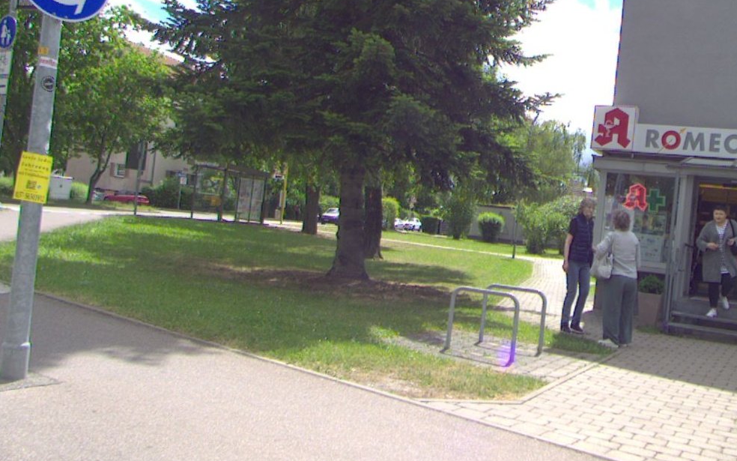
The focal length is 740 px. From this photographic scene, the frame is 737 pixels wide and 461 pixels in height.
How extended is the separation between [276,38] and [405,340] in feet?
19.3

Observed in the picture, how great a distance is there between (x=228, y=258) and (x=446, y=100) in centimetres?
667

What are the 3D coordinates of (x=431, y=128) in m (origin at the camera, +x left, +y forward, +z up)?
(-0.93, 10.68, 1.41)

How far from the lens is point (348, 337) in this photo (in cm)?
766

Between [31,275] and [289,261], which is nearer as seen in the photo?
[31,275]

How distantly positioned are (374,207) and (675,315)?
13.2m

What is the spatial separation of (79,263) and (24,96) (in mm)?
38700

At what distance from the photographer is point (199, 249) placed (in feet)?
59.0

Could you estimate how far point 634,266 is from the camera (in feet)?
29.5

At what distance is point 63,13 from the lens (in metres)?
5.13

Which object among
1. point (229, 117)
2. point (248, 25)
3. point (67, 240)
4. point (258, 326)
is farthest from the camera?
point (67, 240)

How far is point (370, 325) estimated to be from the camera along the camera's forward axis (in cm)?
840

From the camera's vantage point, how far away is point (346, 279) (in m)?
13.3

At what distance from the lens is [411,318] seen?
9.54 metres

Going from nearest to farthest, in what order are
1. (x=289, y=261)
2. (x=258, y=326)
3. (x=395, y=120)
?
1. (x=258, y=326)
2. (x=395, y=120)
3. (x=289, y=261)

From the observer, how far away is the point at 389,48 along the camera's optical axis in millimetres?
9902

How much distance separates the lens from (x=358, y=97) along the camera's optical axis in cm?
1227

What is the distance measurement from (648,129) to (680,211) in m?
1.54

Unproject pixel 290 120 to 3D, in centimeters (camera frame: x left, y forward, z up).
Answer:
(112, 1167, 161)

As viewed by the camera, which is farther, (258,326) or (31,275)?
(31,275)

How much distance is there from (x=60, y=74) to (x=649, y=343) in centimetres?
4387

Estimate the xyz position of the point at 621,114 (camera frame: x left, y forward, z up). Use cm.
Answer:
(-460, 1294, 205)
